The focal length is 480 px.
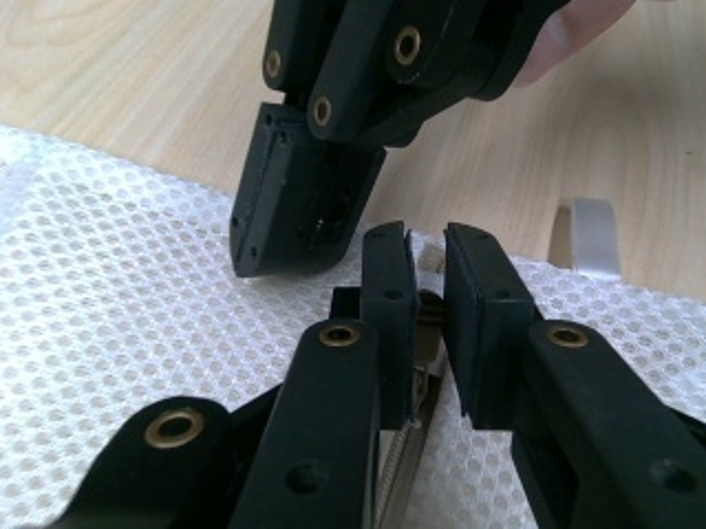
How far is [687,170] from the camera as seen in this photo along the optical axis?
142 millimetres

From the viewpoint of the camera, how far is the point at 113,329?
11.9 centimetres

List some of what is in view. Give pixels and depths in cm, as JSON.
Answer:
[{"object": "metal zipper track", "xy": [411, 441], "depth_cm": 10.5}]

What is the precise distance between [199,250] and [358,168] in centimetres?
5.3

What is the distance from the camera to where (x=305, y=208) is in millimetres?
103

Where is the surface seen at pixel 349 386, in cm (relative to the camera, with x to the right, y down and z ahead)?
(0.0, 1.5, 5.7)

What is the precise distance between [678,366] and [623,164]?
0.074 metres

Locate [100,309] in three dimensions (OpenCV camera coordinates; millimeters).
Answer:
(-61, 11, 121)

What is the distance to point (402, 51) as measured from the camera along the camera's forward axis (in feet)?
0.234

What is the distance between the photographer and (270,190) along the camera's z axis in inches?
3.96

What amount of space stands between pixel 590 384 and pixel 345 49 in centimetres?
6.3

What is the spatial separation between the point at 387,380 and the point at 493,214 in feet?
0.264

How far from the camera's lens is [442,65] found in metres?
0.069

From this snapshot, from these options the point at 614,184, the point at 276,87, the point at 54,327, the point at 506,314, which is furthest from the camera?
the point at 614,184

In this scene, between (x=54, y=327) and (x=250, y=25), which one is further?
(x=250, y=25)

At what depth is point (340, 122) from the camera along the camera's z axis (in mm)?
84

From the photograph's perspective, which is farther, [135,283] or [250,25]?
[250,25]

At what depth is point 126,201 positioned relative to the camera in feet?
0.442
